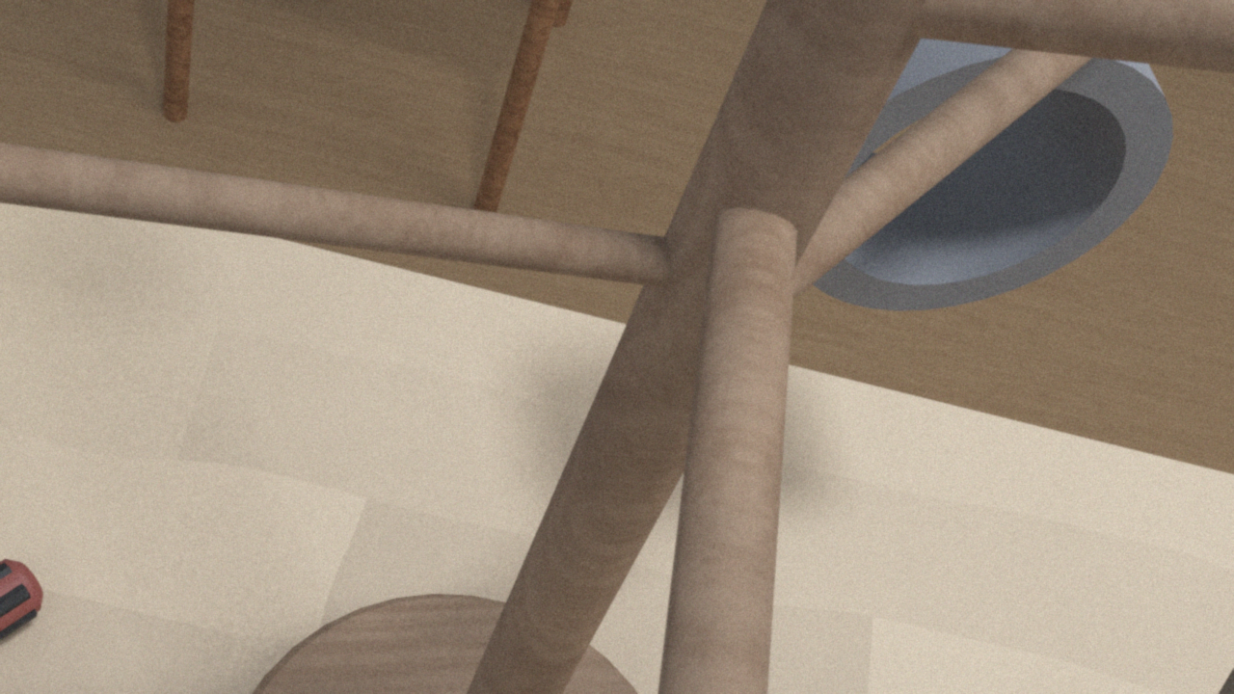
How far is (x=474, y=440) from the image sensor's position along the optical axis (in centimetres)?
57.3

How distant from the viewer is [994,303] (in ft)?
6.675

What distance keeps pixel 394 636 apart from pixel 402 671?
0.012m

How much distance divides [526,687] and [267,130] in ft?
5.232

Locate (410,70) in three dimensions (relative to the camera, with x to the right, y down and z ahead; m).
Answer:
(-0.261, -0.349, 2.013)

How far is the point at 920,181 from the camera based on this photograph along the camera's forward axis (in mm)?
319

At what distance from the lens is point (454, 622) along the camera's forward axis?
513 millimetres

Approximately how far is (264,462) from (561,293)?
1.322 meters

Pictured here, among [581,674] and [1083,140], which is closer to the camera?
[1083,140]

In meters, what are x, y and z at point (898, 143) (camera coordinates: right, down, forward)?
(0.057, -0.041, 0.321)

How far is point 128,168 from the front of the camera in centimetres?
23.3

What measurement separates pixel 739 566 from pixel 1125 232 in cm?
209.8

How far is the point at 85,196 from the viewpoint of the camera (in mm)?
230

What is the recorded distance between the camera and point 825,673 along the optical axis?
21.78 inches

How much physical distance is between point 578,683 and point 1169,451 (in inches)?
63.24

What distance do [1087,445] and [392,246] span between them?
1.509 ft

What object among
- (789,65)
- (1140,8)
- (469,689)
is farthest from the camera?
(469,689)

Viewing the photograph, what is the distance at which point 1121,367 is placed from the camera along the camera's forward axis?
2.025 meters

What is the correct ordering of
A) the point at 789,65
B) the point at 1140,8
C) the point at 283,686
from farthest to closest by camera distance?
the point at 283,686, the point at 789,65, the point at 1140,8

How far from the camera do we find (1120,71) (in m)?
0.375

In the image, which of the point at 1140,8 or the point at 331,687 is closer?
the point at 1140,8

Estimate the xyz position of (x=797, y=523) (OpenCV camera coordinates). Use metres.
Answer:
(0.067, 0.065, 0.587)
